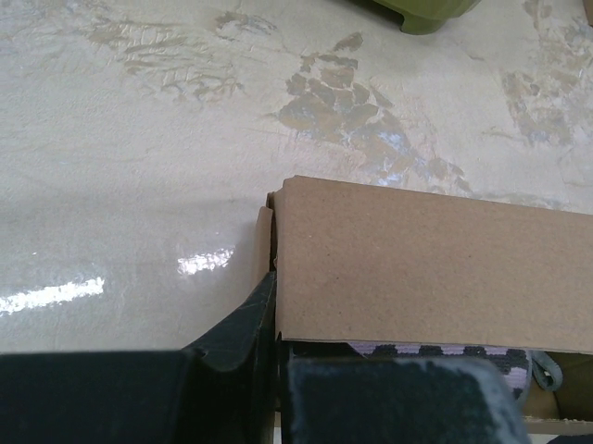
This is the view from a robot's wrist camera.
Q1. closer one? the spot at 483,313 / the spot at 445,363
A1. The spot at 445,363.

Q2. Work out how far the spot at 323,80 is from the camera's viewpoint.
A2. About 27.2 cm.

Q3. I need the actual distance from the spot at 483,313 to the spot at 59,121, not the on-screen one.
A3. About 23.2 cm.

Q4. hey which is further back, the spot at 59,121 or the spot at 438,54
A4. The spot at 438,54.

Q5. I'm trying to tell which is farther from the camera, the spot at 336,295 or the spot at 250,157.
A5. The spot at 250,157.

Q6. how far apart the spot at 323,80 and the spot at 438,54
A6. About 12.5 cm.

